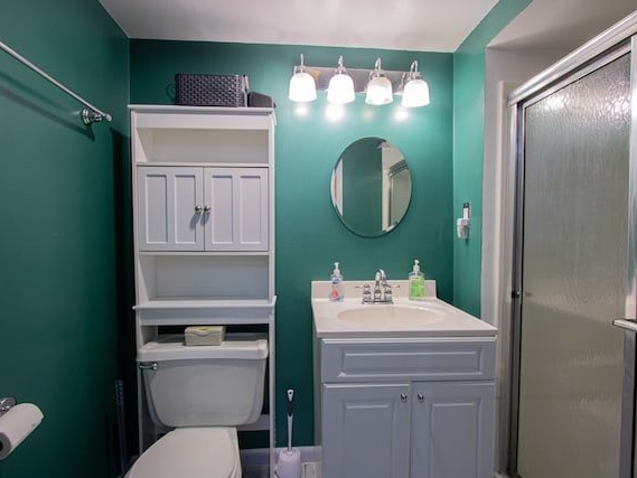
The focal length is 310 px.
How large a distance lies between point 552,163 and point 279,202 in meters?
1.20

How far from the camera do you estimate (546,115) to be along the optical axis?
1280mm

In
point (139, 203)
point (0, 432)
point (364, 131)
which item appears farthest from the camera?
point (364, 131)

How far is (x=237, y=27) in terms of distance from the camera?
1458 mm

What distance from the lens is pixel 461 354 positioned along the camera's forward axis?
1.19 meters

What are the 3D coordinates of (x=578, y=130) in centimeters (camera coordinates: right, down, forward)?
(93, -39, 114)

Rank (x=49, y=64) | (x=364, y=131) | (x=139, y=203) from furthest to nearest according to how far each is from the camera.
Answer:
(x=364, y=131)
(x=139, y=203)
(x=49, y=64)

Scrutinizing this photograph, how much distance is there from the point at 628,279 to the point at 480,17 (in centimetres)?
124

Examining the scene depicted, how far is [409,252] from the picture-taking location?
1.71m

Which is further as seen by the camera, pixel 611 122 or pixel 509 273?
pixel 509 273

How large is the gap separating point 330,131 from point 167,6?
35.4 inches

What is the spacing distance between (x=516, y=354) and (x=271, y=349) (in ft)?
3.75

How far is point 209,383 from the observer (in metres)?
1.36

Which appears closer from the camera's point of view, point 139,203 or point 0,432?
point 0,432

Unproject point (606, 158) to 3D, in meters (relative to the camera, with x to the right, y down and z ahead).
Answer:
(0.94, -0.26, 1.04)

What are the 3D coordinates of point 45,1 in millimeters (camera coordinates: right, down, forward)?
(-886, -769, 975)

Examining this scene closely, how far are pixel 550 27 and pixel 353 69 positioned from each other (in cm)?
84

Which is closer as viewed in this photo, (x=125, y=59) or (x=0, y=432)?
(x=0, y=432)

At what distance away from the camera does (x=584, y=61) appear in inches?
42.8

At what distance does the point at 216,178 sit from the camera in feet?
4.53

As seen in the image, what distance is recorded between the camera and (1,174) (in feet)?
2.72

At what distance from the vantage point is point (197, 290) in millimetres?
1570

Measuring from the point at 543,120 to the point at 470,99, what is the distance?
14.5 inches
